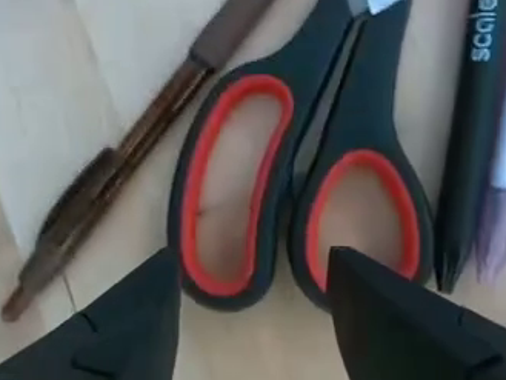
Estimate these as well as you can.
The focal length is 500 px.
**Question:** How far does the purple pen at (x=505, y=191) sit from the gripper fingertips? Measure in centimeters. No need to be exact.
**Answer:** 7cm

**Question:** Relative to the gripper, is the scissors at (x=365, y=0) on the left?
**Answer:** No

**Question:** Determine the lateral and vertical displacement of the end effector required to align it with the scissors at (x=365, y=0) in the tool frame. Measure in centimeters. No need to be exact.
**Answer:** Right: 3cm, up: 6cm

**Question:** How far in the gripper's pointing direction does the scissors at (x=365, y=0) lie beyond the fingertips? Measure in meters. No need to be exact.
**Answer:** 0.05m

